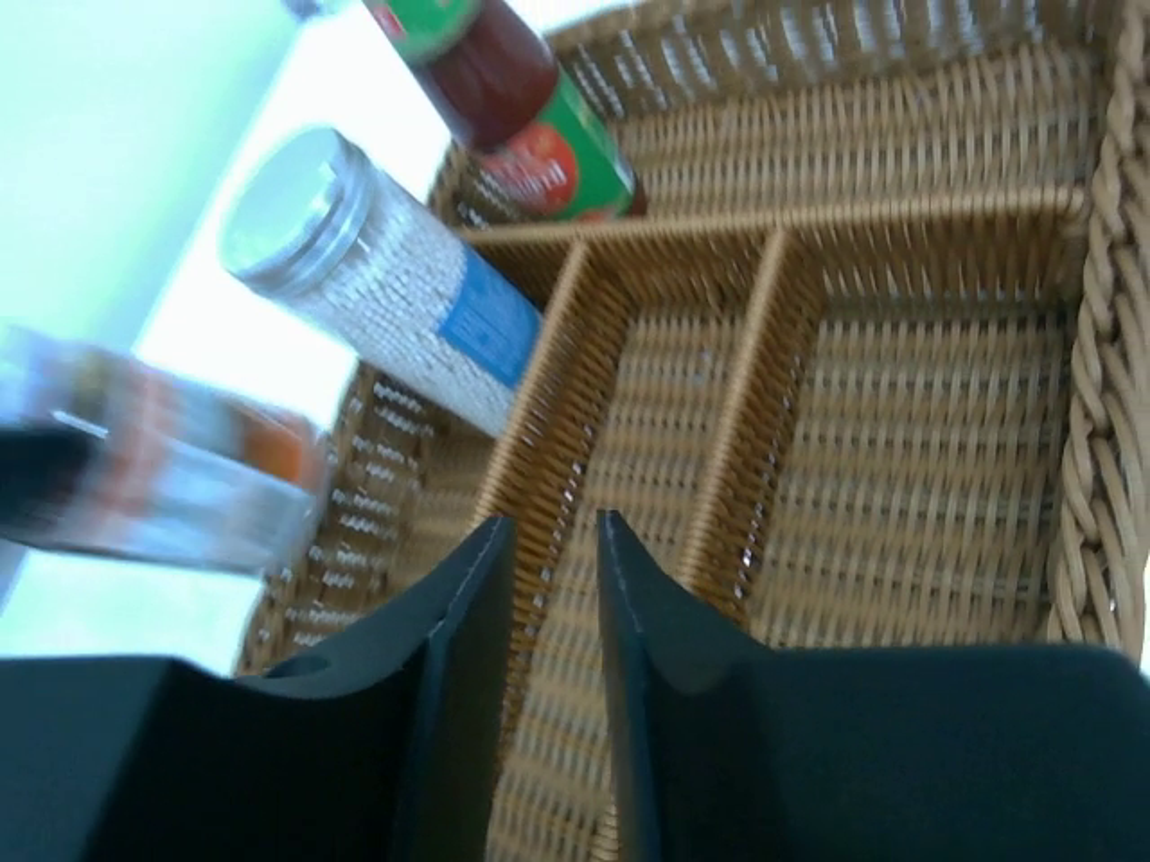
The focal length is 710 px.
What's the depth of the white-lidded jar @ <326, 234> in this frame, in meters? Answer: The depth is 0.211 m.
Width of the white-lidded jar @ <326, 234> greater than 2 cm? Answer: yes
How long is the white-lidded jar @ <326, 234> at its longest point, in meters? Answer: Roughly 0.116 m.
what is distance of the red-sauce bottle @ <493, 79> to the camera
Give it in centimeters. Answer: Depth: 26.6 cm.
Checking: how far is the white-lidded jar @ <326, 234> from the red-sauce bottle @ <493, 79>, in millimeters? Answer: Best guess: 102 mm.
